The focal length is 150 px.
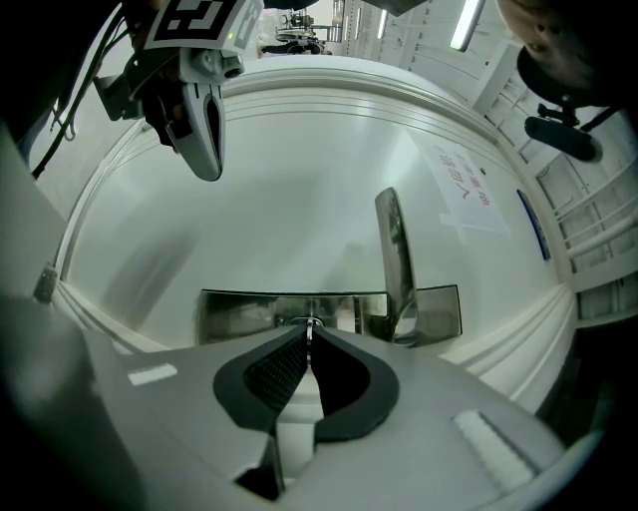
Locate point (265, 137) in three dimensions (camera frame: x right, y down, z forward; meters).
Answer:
(-0.107, -0.237, 0.258)

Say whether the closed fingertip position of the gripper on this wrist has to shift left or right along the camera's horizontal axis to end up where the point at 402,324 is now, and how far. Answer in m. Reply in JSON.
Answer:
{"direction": "right", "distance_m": 0.065}

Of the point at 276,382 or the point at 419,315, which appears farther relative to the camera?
the point at 419,315

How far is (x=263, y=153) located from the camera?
0.238 m

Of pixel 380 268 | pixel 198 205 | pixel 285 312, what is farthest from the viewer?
pixel 198 205

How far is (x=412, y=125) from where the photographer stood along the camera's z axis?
0.318 meters

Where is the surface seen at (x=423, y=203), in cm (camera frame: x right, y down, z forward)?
(17.3, -8.0, 21.1)

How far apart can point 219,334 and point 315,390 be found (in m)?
0.113

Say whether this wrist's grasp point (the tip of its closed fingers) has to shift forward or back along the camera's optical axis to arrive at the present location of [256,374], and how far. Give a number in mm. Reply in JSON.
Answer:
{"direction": "back", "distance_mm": 48}

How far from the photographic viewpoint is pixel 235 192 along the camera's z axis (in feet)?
0.670

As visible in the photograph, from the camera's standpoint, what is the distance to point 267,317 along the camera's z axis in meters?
0.144

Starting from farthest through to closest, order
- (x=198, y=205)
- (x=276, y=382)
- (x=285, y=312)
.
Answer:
(x=198, y=205), (x=285, y=312), (x=276, y=382)

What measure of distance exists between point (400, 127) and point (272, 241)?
43.9 centimetres

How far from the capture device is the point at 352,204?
0.661 ft

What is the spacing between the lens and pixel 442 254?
18.0cm

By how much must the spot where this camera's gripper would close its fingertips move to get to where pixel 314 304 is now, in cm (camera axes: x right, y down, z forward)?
(0.4, 0.2, 4.5)

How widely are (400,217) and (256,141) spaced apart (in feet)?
1.012

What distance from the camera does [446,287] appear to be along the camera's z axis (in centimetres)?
16.2

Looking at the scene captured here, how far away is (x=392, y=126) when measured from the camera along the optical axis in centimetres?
30.0

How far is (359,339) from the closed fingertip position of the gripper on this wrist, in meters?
0.039

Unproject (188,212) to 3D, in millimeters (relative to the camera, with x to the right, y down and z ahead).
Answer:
(-203, -63, 190)

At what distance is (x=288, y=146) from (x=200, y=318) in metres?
0.306

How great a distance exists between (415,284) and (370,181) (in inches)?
7.31

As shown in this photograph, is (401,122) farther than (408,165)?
Yes

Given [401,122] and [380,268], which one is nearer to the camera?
[380,268]

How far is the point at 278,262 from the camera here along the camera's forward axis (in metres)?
0.169

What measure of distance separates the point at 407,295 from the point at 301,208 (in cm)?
16.0
